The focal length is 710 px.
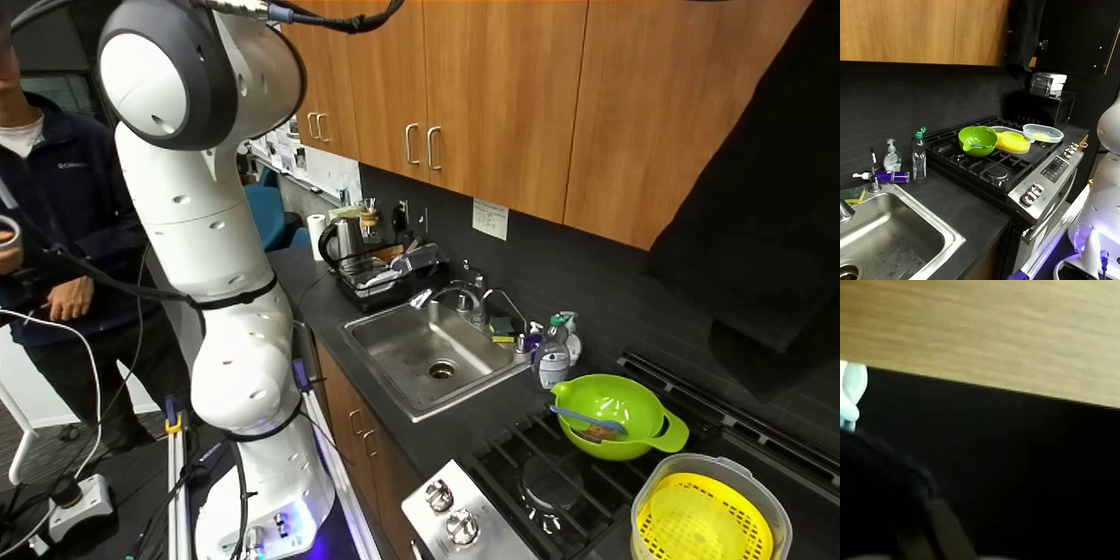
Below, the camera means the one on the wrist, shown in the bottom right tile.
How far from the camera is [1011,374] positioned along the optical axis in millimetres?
205

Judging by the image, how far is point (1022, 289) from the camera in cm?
19.2

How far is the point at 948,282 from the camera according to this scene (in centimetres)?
18.9

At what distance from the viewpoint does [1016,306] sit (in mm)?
194

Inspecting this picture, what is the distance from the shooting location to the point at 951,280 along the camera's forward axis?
0.188m

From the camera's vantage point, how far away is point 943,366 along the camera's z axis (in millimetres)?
201

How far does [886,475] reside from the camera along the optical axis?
0.542 feet

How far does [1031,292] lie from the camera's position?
0.192m
